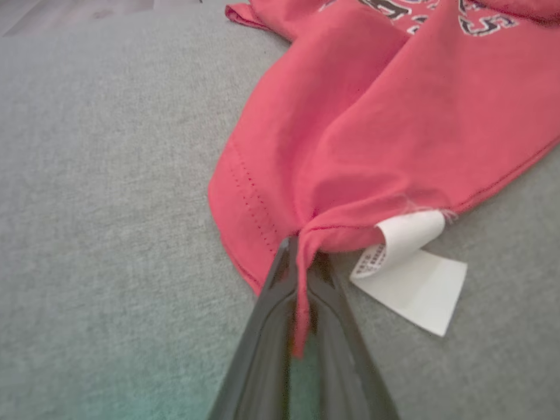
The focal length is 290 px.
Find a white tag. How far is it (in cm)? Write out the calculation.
Position in the image: (410, 279)
Opposite edges: (394, 310), (444, 217)
Span in the image = sqrt((444 - 394)**2 + (310 - 217)**2) = 106 px
True span ~ 3.7 cm
Depth = focal length * true span / span in the image = 290 * 3.7 / 106 = 10.1 cm
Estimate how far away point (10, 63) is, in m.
0.19
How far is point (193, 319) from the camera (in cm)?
8.8
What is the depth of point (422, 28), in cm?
15.4
